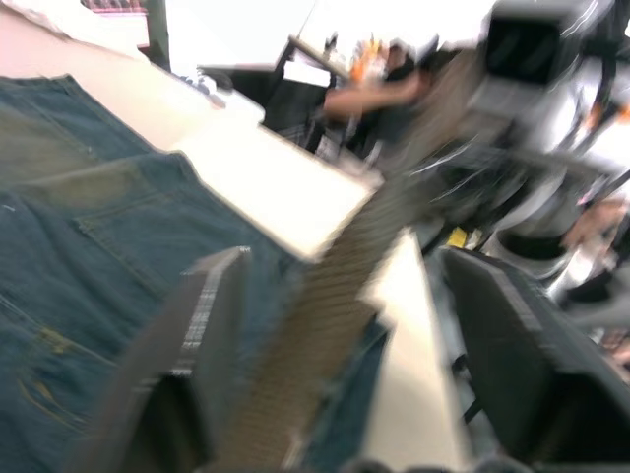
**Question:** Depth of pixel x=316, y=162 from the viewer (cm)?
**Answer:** About 74.3 centimeters

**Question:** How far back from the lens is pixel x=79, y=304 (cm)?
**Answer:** About 25.3 centimeters

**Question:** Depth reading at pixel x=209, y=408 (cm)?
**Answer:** About 6.3 centimeters

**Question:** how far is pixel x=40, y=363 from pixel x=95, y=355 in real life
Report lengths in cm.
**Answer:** About 2.8 centimeters

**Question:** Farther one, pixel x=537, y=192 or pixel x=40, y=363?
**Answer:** Pixel x=537, y=192

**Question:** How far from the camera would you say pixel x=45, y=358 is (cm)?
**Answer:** About 21.8 centimeters

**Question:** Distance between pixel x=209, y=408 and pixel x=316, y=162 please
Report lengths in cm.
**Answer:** About 69.9 centimeters

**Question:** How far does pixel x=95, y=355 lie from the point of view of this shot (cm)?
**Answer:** About 23.5 centimeters

